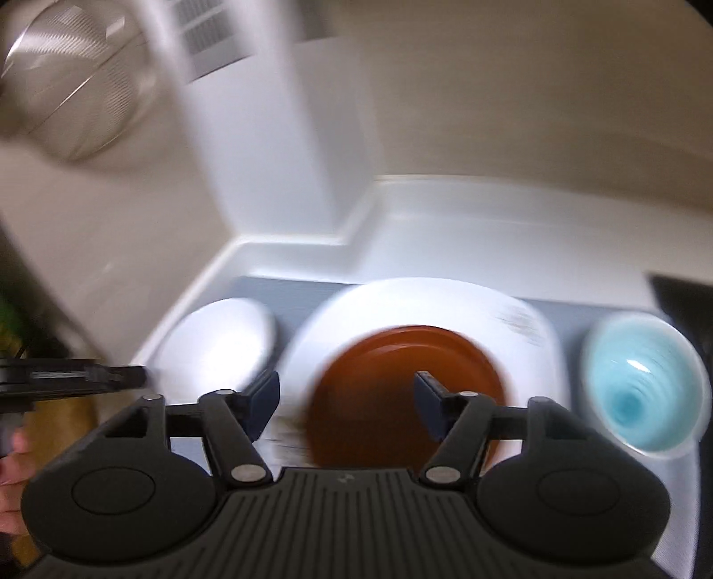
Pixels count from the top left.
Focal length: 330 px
Operator: please estimate depth for the white bowl at (x=219, y=343)
Answer in centimeters. Digits only.
Robot: 27.1
Operator: The surface at (x=445, y=39) is how far from the camera, in centimeters? Digits only.
Robot: 26.6
Operator: Which one is closer up, the grey mat at (x=285, y=294) or the larger white flowered plate at (x=446, y=303)?
Robot: larger white flowered plate
Operator: Estimate the camera's range to the pillar at (x=308, y=147). Answer in centimeters. Digits only.
Robot: 28.3
Operator: Give me the depth of the surface at (x=453, y=222). Answer in centimeters. Digits only.
Robot: 41.0
Operator: Looking at this photo, what's the depth of the surface at (x=575, y=108), in centimeters? Digits only.
Robot: 25.8
